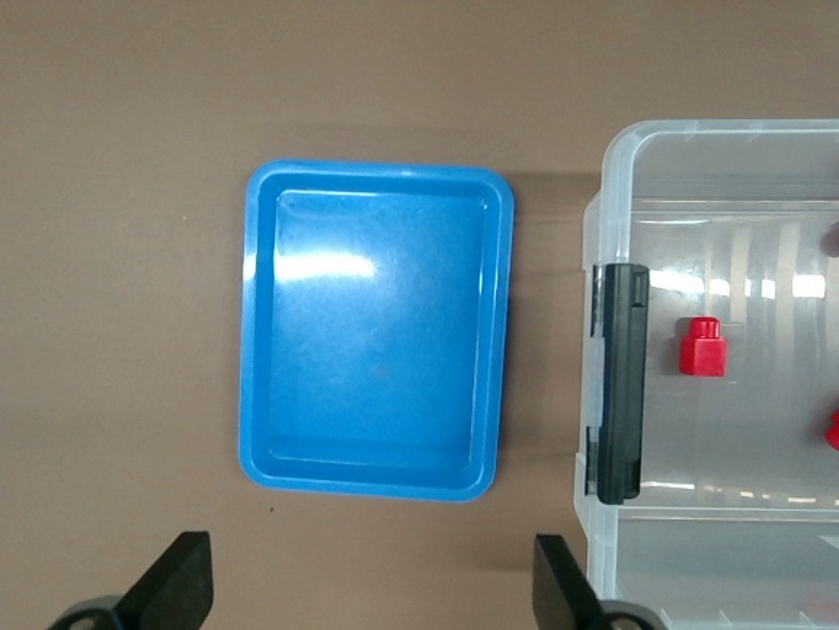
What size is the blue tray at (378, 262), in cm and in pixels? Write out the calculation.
True size ≈ 32.9 cm
Opposite edges: (364, 493), (382, 165)
Size in pixels = √((382 − 364)² + (493 − 165)²) = 328 px
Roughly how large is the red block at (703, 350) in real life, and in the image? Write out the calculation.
True size ≈ 5.7 cm
Opposite edges: (703, 317), (703, 376)
Size in pixels = 376 − 317 = 59 px
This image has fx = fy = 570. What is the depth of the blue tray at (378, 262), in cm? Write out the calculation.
Distance from the camera = focal length × true size / size in pixels = 570 × 32.9 / 328 = 57.2 cm
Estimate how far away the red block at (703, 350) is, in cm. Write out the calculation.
Distance from the camera = focal length × true size / size in pixels = 570 × 5.7 / 59 = 55.1 cm
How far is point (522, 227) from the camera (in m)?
0.57
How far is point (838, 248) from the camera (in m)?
0.56
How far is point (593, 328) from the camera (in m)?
0.42
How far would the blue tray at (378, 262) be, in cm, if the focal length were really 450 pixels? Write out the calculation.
Distance from the camera = focal length × true size / size in pixels = 450 × 32.9 / 328 = 45.1 cm
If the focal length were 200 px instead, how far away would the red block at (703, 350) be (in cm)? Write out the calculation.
Distance from the camera = focal length × true size / size in pixels = 200 × 5.7 / 59 = 19.3 cm
